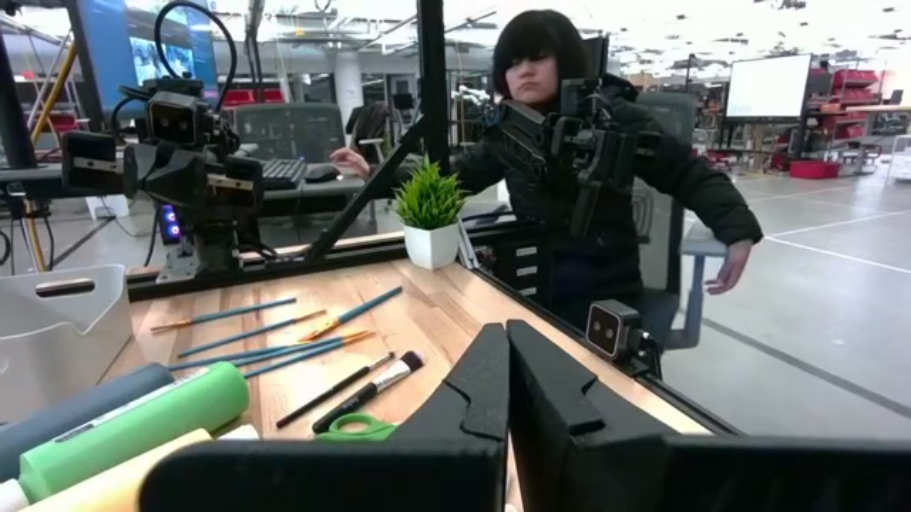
Estimate the distance from the fingertips to the white bin seen at (64, 332). Answer in millimeters. Answer: 443 millimetres
